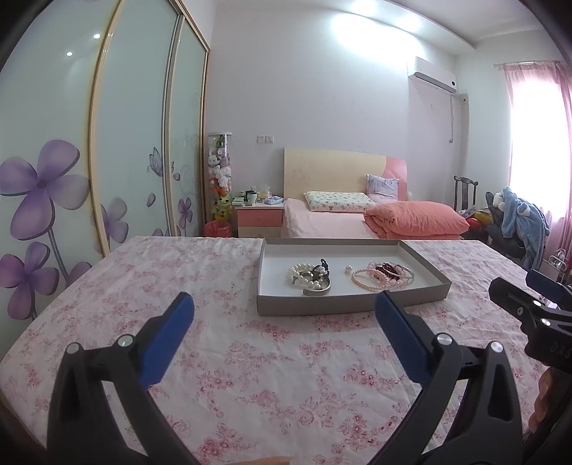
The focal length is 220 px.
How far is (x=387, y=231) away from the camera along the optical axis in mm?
1351

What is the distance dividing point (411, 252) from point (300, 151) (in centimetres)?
198.4

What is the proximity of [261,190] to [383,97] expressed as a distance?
1.866 meters

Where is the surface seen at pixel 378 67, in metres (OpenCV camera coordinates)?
(1.134, -2.013, 1.927)

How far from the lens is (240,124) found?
6.917 ft

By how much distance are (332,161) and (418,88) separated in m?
1.694

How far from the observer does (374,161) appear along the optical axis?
226.6 cm

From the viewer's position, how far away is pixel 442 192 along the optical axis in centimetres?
251.2

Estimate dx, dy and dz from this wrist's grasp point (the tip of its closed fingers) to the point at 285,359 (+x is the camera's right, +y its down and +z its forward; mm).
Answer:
(1, 106, 87)

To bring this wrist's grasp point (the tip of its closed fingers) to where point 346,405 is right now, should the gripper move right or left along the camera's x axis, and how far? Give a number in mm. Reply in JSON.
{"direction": "right", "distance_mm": 59}

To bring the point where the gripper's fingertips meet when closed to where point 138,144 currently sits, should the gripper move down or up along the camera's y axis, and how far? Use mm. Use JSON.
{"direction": "up", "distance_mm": 560}

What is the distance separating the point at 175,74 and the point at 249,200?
4.561 ft

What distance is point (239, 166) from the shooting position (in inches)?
89.12

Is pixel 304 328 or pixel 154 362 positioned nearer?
pixel 154 362

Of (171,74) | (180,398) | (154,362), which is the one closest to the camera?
(154,362)

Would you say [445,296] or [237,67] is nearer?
[445,296]

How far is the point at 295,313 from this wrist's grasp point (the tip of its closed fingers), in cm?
17.3

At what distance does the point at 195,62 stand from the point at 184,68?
307 millimetres

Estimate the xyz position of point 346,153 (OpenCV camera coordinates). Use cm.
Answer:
(67.1, -87.0, 222.8)

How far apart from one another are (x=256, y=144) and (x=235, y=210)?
0.742 metres

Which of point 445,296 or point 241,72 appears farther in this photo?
point 241,72

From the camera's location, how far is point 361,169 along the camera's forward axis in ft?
7.486

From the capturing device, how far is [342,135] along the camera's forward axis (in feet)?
7.268

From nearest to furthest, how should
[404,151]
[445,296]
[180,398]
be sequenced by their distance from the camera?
[180,398] < [445,296] < [404,151]

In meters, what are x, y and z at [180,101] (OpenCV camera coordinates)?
(-0.867, -1.087, 1.420)

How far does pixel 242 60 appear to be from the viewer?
1.845 m

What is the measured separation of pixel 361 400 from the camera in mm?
161
